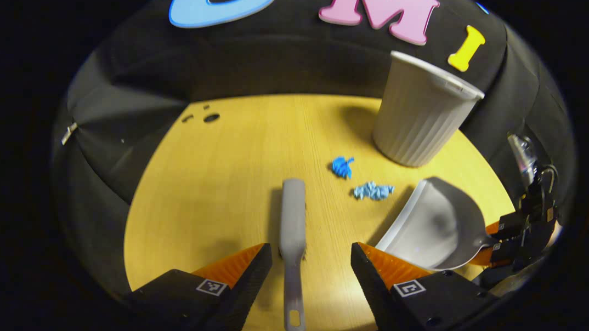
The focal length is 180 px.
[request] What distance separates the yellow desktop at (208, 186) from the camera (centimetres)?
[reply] About 30 centimetres.
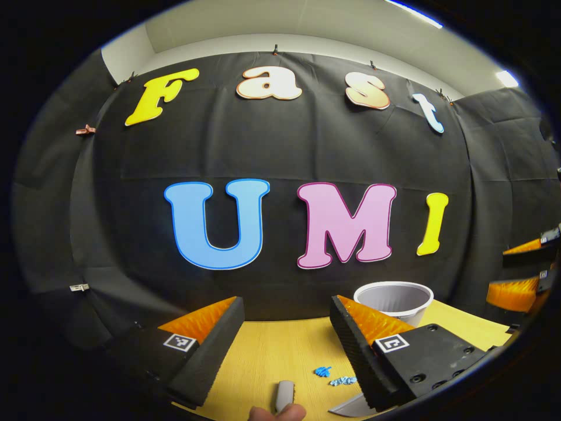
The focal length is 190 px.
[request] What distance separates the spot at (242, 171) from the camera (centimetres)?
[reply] About 51 centimetres.
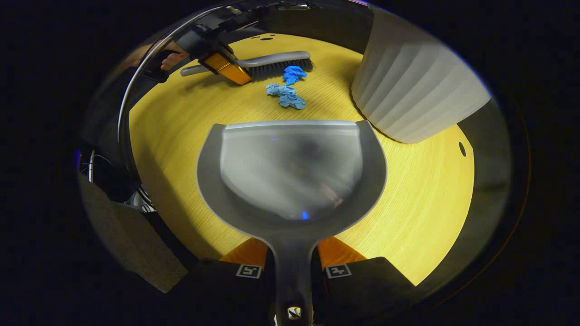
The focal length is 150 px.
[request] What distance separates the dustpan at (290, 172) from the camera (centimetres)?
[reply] About 18 centimetres.
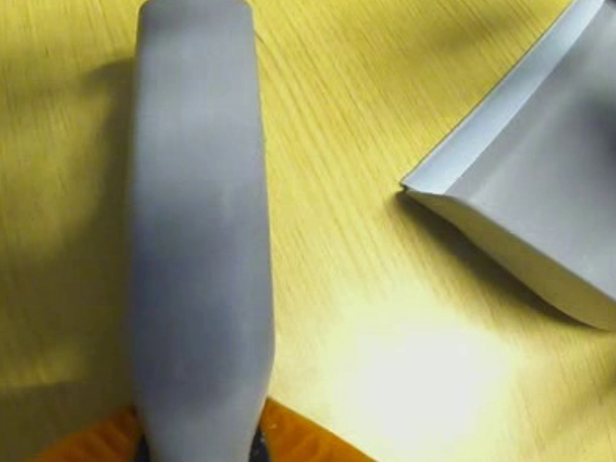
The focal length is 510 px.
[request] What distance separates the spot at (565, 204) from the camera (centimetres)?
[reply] About 20 centimetres.
